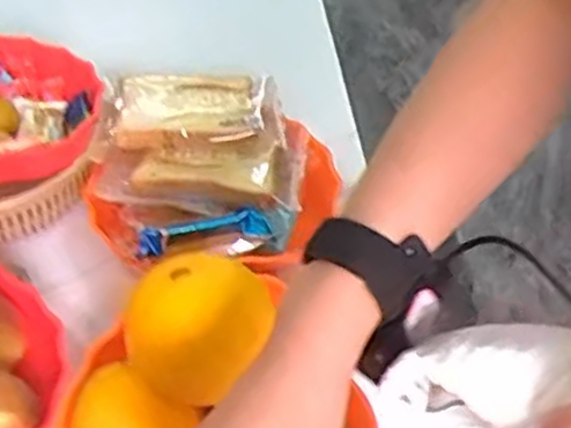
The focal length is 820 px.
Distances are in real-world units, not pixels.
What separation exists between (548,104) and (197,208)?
1.123ft

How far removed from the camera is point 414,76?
1.563 metres

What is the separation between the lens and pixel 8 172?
633 mm

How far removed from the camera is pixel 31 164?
63.8 centimetres

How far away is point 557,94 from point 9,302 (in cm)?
40.9

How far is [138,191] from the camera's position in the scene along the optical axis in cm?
65.7

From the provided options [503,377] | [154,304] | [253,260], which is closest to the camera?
[503,377]

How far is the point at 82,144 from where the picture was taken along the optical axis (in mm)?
653

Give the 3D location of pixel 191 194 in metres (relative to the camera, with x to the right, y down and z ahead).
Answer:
(-0.076, -0.015, 0.661)

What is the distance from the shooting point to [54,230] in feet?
2.301

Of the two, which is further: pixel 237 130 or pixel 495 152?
pixel 237 130

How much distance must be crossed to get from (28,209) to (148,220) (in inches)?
3.83

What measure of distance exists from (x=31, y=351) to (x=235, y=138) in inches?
9.21

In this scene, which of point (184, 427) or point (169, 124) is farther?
point (169, 124)

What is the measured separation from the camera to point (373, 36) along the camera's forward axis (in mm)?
1691

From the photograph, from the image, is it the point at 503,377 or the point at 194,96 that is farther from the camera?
the point at 194,96

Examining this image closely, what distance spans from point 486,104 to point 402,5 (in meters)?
1.544

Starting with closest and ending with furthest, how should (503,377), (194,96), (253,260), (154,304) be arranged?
(503,377), (154,304), (253,260), (194,96)

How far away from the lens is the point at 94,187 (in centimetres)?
67.8

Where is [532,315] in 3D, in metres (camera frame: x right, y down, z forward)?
(0.387, 0.159, 1.289)

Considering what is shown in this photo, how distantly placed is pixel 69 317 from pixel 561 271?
975 mm

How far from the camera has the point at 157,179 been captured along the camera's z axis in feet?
2.149

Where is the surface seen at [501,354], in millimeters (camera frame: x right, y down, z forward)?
(100, 65, 381)
